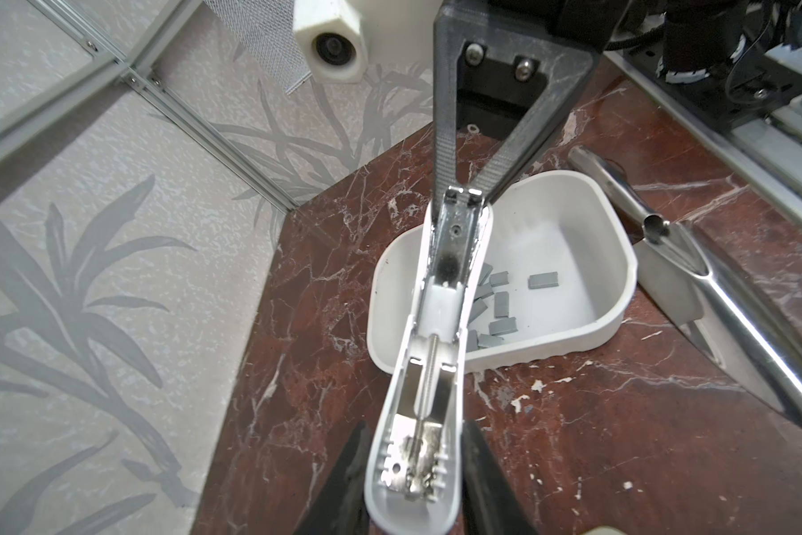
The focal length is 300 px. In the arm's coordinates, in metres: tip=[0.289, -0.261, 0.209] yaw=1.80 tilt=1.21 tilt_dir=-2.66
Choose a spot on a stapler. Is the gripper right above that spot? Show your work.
Stapler: at (408, 505)
Where the gripper would land: (415, 439)
Gap right in the picture: about 0.004 m
Gap up in the picture: about -0.016 m
Picture right, in the arm's axes = (cos(yaw), sin(yaw)) = (cos(1.80), sin(1.80)) = (-0.227, 0.974)
Picture up, in the arm's axes = (-sin(yaw), cos(yaw)) = (-0.974, -0.227)
Move = gap right * picture right + gap up * picture up = 0.004 * (-0.227, 0.974) + (-0.016) * (-0.974, -0.227) = (0.015, 0.008) m
New position = tip + move = (0.289, -0.261) + (0.015, 0.008) = (0.304, -0.253) m
Distance to move = sqrt(0.015^2 + 0.008^2) = 0.017 m
Lined up (within 0.02 m)? 0.017 < 0.02, so yes
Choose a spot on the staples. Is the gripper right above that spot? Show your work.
Staples: at (501, 303)
Where the gripper would land: (415, 439)
Gap right in the picture: about -0.016 m (measured parallel to the ground, though from here the point appears right of the landing spot)
Gap up in the picture: about 0.150 m
Picture right, in the arm's axes = (cos(yaw), sin(yaw)) = (cos(1.80), sin(1.80)) = (-0.227, 0.974)
Picture up, in the arm's axes = (-sin(yaw), cos(yaw)) = (-0.974, -0.227)
Move = gap right * picture right + gap up * picture up = -0.016 * (-0.227, 0.974) + 0.150 * (-0.974, -0.227) = (-0.142, -0.050) m
New position = tip + move = (0.289, -0.261) + (-0.142, -0.050) = (0.147, -0.311) m
Distance to move = sqrt((-0.142)^2 + (-0.050)^2) = 0.151 m
Lined up (within 0.02 m)? 0.151 >= 0.02, so no
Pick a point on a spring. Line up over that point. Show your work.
Spring: at (428, 370)
Where the gripper would land: (415, 439)
Gap right in the picture: about 0.008 m
Gap up in the picture: about 0.018 m
Picture right, in the arm's axes = (cos(yaw), sin(yaw)) = (cos(1.80), sin(1.80)) = (-0.227, 0.974)
Picture up, in the arm's axes = (-sin(yaw), cos(yaw)) = (-0.974, -0.227)
Move = gap right * picture right + gap up * picture up = 0.008 * (-0.227, 0.974) + 0.018 * (-0.974, -0.227) = (-0.019, 0.004) m
New position = tip + move = (0.289, -0.261) + (-0.019, 0.004) = (0.270, -0.257) m
Distance to move = sqrt((-0.019)^2 + 0.004^2) = 0.019 m
Lined up to begin with (within 0.02 m)? 0.019 < 0.02, so yes
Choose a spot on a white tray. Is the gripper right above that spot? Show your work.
White tray: at (612, 259)
Where the gripper would land: (415, 439)
Gap right in the picture: about 0.089 m
Gap up in the picture: about 0.136 m
Picture right, in the arm's axes = (cos(yaw), sin(yaw)) = (cos(1.80), sin(1.80)) = (-0.227, 0.974)
Picture up, in the arm's axes = (-sin(yaw), cos(yaw)) = (-0.974, -0.227)
Move = gap right * picture right + gap up * picture up = 0.089 * (-0.227, 0.974) + 0.136 * (-0.974, -0.227) = (-0.153, 0.056) m
New position = tip + move = (0.289, -0.261) + (-0.153, 0.056) = (0.136, -0.205) m
Distance to move = sqrt((-0.153)^2 + 0.056^2) = 0.163 m
Lined up (within 0.02 m)? 0.163 >= 0.02, so no
